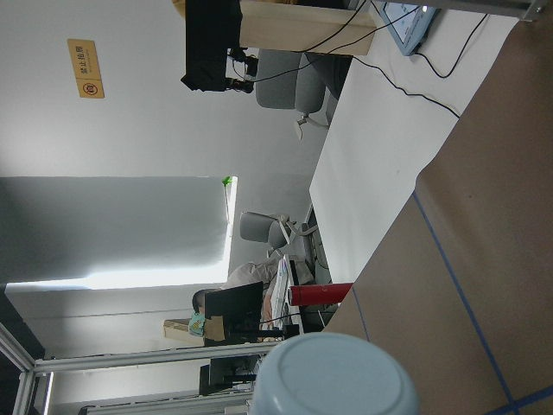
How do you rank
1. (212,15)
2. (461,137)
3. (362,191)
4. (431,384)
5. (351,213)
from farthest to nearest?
(351,213)
(362,191)
(212,15)
(431,384)
(461,137)

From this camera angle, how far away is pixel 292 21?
1.123m

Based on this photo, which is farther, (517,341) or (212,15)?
(212,15)

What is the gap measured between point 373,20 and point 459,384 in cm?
97.4

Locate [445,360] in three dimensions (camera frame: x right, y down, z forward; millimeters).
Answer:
(298, 273, 708)

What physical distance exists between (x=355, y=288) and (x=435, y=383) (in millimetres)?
374

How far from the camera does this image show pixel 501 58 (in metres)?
0.567

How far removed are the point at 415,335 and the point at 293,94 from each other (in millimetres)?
1874

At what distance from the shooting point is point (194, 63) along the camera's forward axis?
3.845 feet

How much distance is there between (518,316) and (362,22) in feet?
3.012

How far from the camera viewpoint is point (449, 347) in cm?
69.6

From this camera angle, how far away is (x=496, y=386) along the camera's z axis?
1.934ft

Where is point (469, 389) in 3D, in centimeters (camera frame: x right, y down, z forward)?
(31.3, 29.8, 64.8)

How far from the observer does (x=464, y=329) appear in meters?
0.658

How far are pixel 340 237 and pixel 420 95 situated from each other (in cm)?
64.8

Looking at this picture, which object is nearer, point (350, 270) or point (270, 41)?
point (270, 41)

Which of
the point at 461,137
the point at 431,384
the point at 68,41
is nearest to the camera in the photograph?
the point at 461,137

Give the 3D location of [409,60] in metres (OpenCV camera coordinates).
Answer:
(0.329, -0.363, 0.998)

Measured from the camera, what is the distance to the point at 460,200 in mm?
661

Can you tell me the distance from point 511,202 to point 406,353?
0.423 metres

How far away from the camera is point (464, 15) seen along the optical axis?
2.613ft

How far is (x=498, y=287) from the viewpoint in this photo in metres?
0.584

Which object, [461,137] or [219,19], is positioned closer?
[461,137]
